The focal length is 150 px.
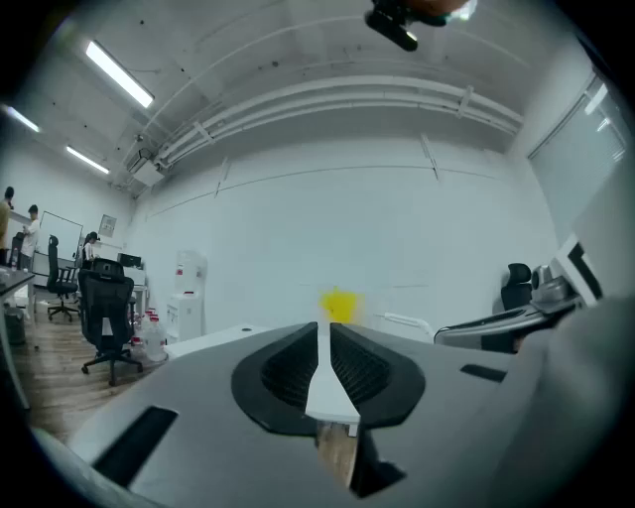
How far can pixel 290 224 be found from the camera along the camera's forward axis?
131.1 centimetres

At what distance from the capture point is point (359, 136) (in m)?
1.415

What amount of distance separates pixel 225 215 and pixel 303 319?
137.9cm

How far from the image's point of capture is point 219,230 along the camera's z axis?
4.820 ft

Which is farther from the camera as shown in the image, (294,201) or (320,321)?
(294,201)

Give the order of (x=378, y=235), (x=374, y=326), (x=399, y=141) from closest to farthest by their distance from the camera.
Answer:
(x=374, y=326)
(x=378, y=235)
(x=399, y=141)

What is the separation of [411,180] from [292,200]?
1.144m

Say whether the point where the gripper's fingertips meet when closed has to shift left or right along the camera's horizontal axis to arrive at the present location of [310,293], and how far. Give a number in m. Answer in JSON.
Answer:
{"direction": "left", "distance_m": 0.087}

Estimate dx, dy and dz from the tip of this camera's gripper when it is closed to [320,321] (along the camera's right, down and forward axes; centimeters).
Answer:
(-0.2, 48.1, 96.6)

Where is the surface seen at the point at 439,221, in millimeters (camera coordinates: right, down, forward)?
(1013, -257, 1070)

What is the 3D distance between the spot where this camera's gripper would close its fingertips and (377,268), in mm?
1072

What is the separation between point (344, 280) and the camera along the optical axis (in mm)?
1117

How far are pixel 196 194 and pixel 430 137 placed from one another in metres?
3.142

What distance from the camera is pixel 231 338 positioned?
0.670 meters

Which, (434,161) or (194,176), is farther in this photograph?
(194,176)

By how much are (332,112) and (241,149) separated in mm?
1371

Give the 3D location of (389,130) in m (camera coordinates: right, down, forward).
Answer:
(0.809, -1.424, 1.374)

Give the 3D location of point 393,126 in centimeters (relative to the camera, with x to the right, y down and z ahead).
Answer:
(88.0, -151.3, 138.2)

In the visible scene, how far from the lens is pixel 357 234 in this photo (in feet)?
3.860

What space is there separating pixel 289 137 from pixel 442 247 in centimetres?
206.5

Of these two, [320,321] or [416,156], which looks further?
[416,156]

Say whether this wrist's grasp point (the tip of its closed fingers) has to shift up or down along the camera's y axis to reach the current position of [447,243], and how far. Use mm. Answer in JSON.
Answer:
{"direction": "up", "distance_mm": 122}

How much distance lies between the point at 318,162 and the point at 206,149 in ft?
7.613

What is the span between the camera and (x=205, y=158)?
75.69 inches

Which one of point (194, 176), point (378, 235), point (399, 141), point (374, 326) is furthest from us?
point (194, 176)

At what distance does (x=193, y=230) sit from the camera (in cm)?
156.8

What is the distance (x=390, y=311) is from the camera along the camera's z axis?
39.26 inches
